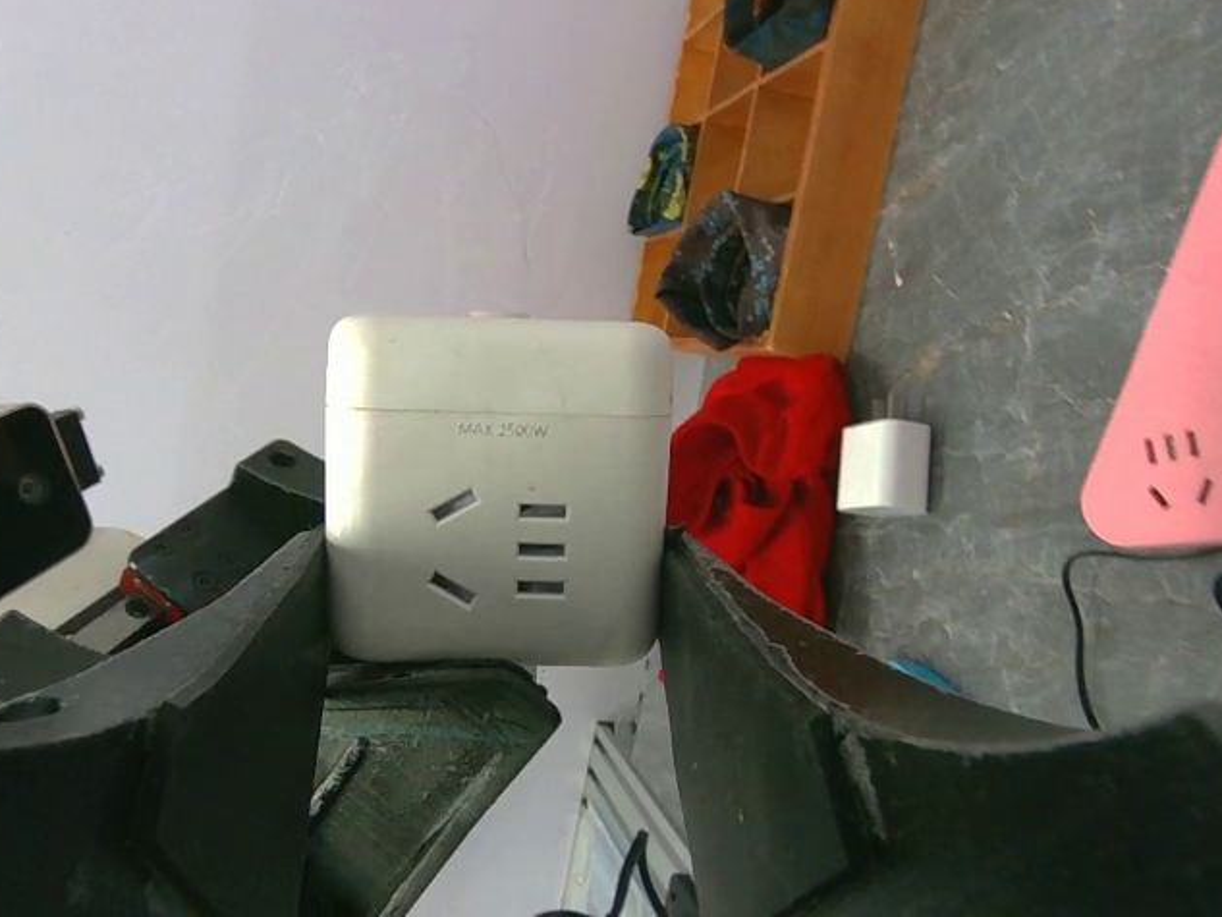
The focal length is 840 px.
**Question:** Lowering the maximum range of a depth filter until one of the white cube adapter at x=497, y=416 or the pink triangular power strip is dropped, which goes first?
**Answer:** the pink triangular power strip

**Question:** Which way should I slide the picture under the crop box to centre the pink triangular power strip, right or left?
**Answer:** left

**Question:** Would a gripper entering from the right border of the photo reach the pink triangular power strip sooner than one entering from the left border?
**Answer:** yes

